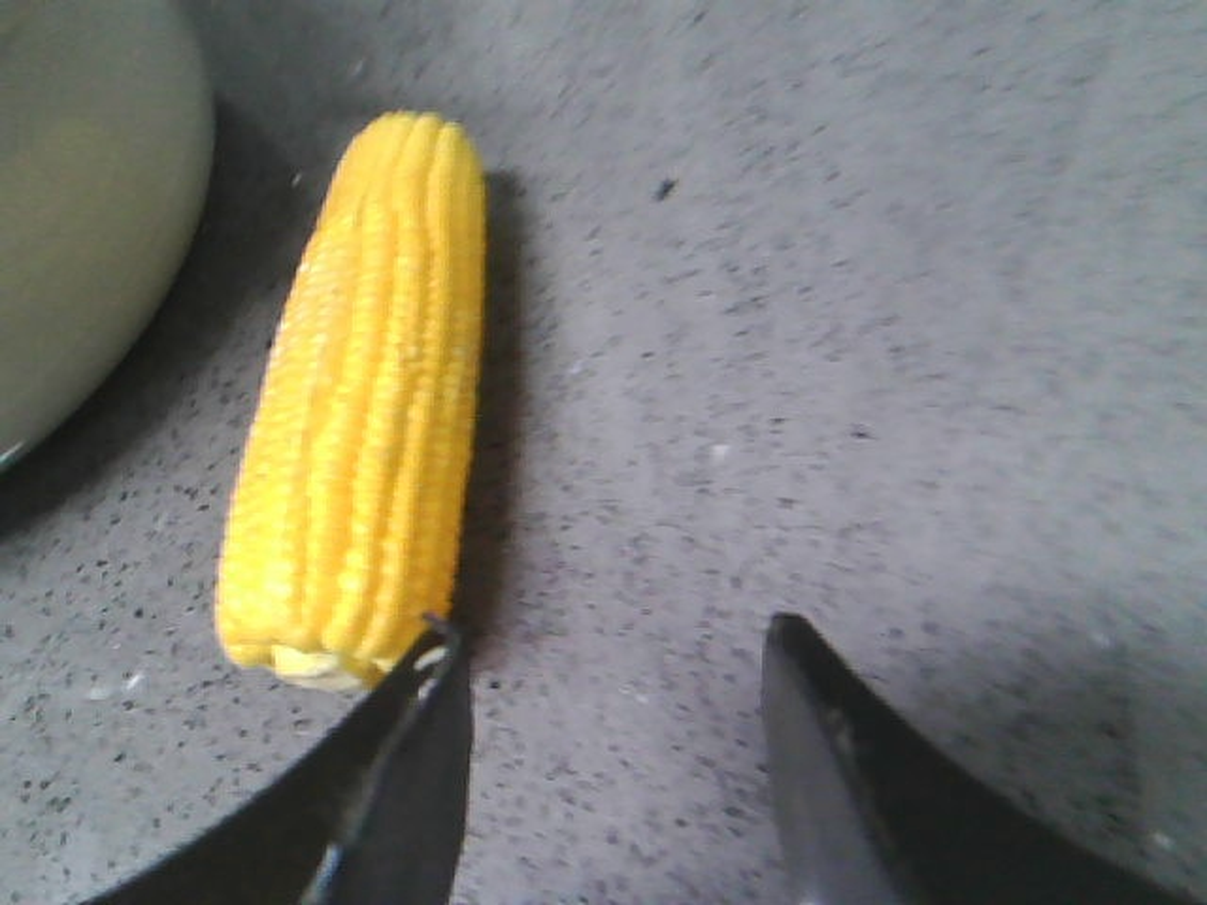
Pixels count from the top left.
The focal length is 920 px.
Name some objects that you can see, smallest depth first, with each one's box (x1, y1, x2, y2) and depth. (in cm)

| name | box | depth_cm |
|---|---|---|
| yellow toy corn | [215, 113, 485, 688] | 19.8 |
| gray bowl | [0, 0, 213, 468] | 23.5 |

